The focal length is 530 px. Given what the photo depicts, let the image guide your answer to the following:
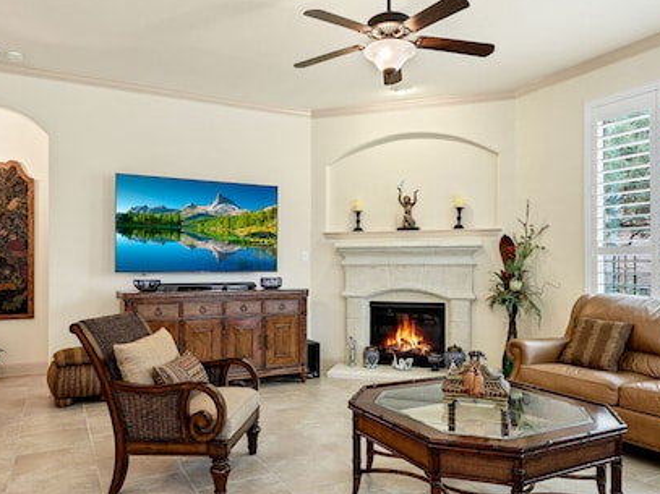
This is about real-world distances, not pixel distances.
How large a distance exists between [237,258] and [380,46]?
329 cm

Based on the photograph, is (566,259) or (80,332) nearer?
(80,332)

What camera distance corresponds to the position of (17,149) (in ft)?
20.1

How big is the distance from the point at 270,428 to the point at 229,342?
1.43 meters

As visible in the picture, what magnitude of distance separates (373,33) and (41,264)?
4985 millimetres

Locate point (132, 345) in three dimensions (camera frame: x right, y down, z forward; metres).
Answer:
(-1.12, 0.56, 3.01)

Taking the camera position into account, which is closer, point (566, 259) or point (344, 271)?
point (566, 259)

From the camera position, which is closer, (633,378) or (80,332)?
(80,332)

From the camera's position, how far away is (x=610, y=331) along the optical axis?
3.95 metres

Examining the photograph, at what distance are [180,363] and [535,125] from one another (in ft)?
13.9

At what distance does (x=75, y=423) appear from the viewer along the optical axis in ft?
13.8

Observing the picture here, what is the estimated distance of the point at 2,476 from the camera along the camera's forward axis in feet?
10.4

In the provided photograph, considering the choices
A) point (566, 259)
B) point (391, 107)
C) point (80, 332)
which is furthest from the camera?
point (391, 107)

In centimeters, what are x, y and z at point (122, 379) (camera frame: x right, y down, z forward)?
(-115, 74, 297)

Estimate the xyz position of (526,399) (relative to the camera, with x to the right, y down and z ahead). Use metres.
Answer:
(1.10, 0.86, 2.92)

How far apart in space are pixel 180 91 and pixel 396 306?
3354 mm

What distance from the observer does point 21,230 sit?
6.13 metres

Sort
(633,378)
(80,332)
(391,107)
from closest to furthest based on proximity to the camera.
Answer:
(80,332), (633,378), (391,107)

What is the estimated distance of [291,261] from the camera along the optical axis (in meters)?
6.26

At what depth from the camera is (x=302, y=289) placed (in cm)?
596

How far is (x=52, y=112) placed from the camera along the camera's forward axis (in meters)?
5.20

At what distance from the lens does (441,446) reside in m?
2.21

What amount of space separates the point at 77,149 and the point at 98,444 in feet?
9.69
